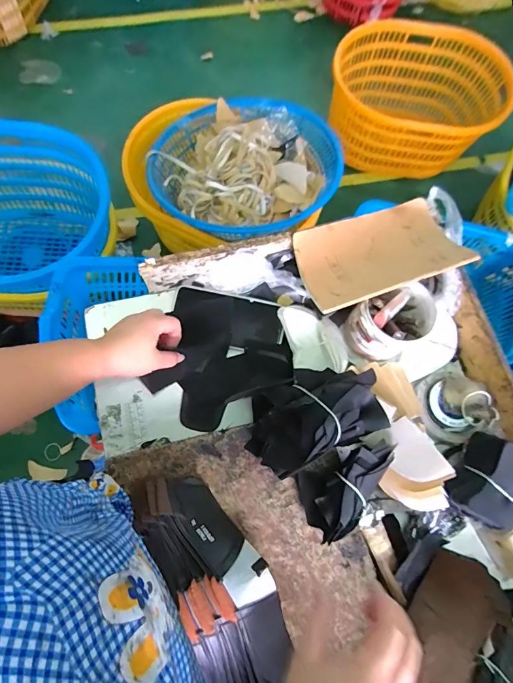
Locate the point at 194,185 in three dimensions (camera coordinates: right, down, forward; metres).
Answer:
(-0.186, -0.456, 1.132)

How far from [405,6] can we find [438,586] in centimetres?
224.7

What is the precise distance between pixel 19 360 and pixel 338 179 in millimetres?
929

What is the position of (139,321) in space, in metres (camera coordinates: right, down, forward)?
(-0.137, -0.022, 0.435)

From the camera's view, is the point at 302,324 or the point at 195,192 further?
the point at 195,192

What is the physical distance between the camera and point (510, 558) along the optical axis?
0.480 meters

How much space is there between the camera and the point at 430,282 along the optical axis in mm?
601

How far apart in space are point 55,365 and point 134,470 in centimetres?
17.7

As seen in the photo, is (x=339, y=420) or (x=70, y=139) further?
(x=70, y=139)

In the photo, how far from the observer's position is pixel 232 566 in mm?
412

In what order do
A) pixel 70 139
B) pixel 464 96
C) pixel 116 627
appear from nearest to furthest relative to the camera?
1. pixel 116 627
2. pixel 70 139
3. pixel 464 96

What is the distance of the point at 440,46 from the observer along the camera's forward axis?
4.816ft

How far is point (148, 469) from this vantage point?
0.470 m

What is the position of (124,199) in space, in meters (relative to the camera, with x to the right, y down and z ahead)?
(-0.563, -0.597, 1.605)

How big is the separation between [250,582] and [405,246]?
1.521 feet

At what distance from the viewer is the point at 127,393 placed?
52.9 centimetres

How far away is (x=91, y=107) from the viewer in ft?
5.221

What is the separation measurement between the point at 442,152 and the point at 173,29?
124.8 cm

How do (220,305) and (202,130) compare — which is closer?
(220,305)

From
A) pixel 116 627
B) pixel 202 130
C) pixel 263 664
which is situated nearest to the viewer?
pixel 116 627

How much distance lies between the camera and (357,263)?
0.530m

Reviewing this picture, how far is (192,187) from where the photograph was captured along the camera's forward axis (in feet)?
3.721

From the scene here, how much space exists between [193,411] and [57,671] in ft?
1.231
